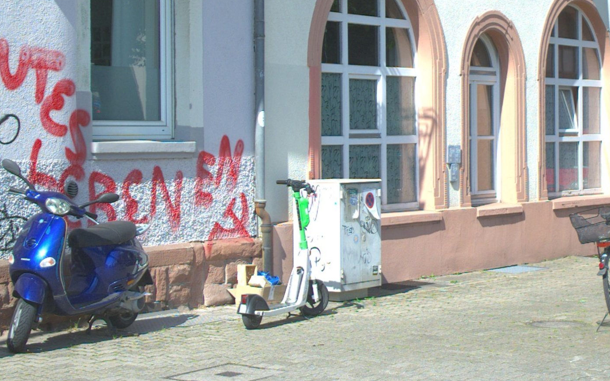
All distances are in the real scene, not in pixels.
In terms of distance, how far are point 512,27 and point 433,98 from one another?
169cm

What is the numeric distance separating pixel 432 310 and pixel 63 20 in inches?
168

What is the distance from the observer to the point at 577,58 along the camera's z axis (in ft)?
66.4

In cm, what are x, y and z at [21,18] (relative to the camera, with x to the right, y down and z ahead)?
(-214, -129, 1131)

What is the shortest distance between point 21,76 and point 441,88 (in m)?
6.14

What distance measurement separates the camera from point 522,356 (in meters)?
10.7

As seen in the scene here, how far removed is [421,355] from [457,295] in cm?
402

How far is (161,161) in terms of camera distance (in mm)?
12591

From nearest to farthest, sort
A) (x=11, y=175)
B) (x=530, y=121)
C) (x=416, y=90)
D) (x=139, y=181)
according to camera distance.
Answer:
(x=11, y=175), (x=139, y=181), (x=416, y=90), (x=530, y=121)

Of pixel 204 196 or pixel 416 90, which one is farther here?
pixel 416 90

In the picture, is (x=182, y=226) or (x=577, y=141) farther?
(x=577, y=141)

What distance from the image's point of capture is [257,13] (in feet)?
44.5

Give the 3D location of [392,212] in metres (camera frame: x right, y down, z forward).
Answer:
(0.82, 0.20, 14.10)

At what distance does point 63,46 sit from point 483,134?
6.95 m

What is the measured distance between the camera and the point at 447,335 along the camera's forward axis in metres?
11.8

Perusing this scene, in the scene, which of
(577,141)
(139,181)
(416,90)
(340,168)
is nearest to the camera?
(139,181)

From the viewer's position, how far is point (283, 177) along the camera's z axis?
13974 millimetres

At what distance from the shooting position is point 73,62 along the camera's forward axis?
38.6 ft

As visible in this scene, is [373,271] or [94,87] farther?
[373,271]

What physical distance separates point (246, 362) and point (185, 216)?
2.68 m

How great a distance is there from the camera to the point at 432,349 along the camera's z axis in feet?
36.0

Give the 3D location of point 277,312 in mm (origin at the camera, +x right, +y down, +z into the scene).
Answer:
(-218, 973, 12015)

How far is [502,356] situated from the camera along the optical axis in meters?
10.7
